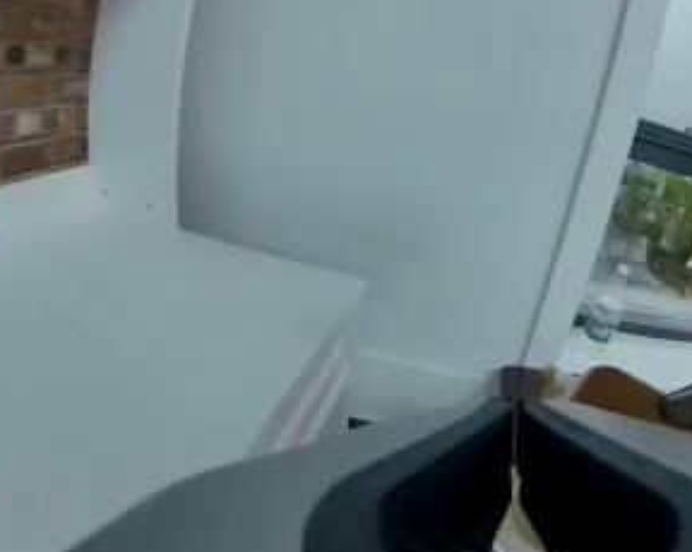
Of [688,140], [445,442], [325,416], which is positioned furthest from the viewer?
[688,140]

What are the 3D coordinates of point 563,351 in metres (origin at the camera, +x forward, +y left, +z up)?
(0.918, -0.600, -0.243)

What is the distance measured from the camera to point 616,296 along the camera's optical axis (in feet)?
2.720

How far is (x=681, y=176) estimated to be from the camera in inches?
31.02

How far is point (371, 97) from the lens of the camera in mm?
777

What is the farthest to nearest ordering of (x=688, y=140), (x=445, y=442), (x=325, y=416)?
(x=688, y=140)
(x=325, y=416)
(x=445, y=442)

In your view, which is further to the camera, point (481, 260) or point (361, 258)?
point (361, 258)

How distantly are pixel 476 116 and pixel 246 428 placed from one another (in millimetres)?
699

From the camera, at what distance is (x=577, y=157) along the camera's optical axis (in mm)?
649

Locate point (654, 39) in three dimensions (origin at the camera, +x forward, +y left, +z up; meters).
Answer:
(0.471, -0.608, 0.512)

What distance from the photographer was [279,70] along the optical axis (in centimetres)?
83.5

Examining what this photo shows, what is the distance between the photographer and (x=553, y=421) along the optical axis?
0.272ft

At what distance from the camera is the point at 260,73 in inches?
33.68

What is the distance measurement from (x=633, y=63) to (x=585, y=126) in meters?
0.183

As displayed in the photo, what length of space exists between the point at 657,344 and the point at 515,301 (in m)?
0.659

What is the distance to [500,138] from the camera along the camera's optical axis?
2.300 feet

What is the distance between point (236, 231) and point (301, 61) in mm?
473

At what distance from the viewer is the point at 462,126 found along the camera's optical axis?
72.4cm

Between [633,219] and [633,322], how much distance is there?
378mm

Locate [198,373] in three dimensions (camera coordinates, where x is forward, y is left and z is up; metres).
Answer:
(0.401, 0.155, -0.099)

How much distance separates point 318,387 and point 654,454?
1.501ft

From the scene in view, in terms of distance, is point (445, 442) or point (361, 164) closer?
point (445, 442)
